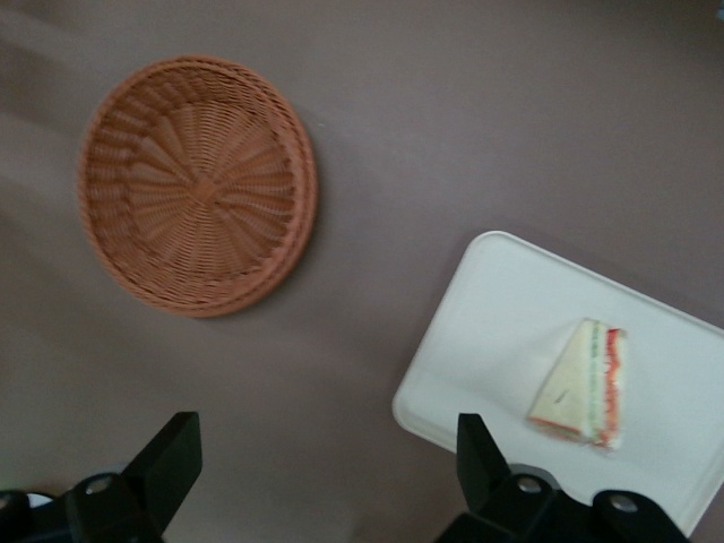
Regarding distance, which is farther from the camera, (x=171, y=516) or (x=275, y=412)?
(x=275, y=412)

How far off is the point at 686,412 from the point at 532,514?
53.7 centimetres

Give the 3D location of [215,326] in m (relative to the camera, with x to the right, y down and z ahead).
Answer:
(-0.193, 0.063, 0.566)

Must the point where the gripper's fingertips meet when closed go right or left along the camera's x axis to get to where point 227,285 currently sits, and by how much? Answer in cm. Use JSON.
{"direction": "left", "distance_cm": 15.2}

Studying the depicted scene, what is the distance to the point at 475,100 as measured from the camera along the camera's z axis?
501 millimetres

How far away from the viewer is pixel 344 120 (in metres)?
0.521

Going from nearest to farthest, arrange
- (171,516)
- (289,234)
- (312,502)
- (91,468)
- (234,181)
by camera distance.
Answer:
(171,516) < (289,234) < (234,181) < (312,502) < (91,468)

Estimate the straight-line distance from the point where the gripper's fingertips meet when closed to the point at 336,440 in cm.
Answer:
42.7

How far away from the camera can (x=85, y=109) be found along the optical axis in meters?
0.561

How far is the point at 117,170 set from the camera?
1.770 ft

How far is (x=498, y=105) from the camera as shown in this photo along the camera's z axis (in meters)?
0.499

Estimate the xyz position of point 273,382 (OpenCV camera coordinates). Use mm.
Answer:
(-118, 136, 564)

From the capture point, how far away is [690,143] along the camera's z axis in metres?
0.477

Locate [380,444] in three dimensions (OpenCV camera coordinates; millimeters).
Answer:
(20, 210, 553)

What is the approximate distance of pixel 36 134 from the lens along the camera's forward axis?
57.3 cm

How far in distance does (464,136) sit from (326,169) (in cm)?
16.6

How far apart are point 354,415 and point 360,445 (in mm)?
39

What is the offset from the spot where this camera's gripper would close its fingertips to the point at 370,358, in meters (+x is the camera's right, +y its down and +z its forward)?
(0.019, 0.047, 0.381)

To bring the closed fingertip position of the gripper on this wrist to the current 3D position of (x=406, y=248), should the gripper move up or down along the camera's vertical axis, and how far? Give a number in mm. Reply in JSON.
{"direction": "up", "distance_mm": 87}

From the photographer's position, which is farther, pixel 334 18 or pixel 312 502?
pixel 312 502

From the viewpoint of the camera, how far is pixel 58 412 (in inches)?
23.91

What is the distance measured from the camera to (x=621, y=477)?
516 millimetres

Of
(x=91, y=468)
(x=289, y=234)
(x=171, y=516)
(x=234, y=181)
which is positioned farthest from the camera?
(x=91, y=468)

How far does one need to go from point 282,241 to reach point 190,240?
0.407 feet

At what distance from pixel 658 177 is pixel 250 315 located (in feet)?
1.654

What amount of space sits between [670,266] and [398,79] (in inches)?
14.75

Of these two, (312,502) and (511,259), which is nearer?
(511,259)
